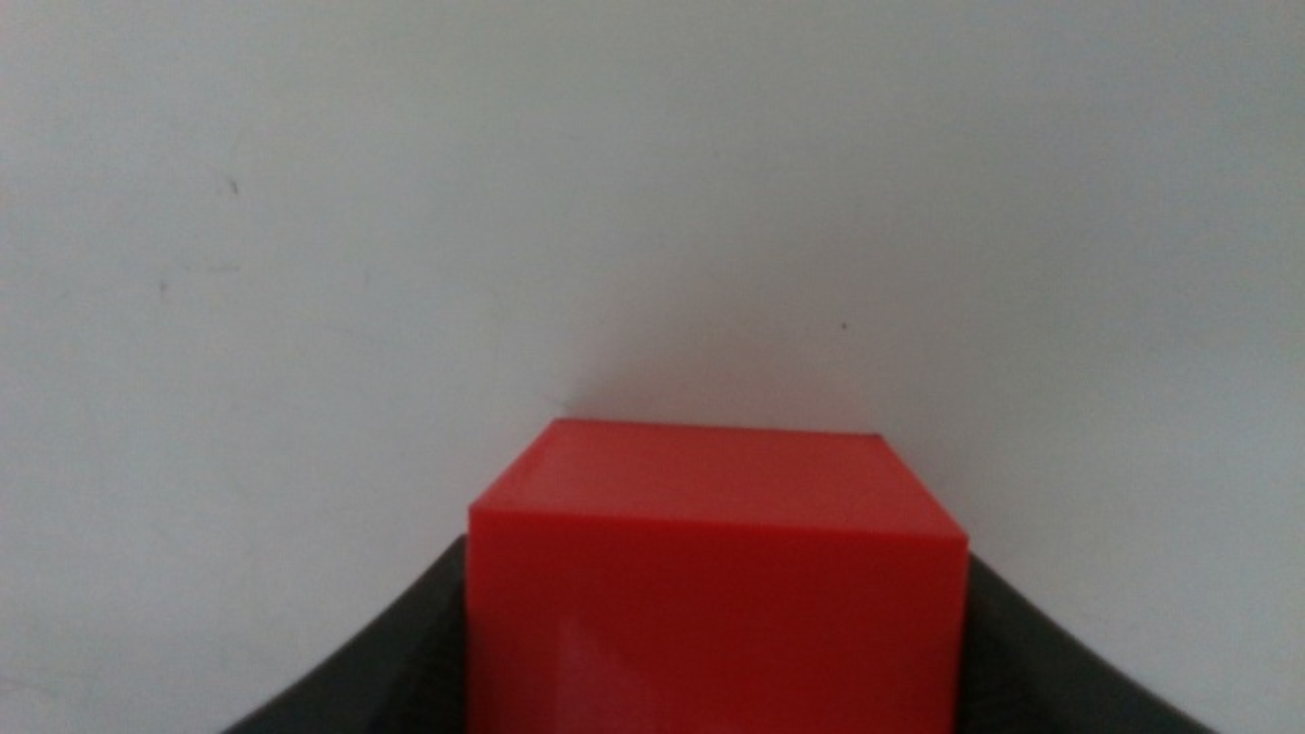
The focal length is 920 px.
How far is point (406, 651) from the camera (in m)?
0.088
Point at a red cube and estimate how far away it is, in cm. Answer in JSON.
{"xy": [718, 567], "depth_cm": 9.3}
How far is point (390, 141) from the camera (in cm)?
13.5
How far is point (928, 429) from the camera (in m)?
0.133
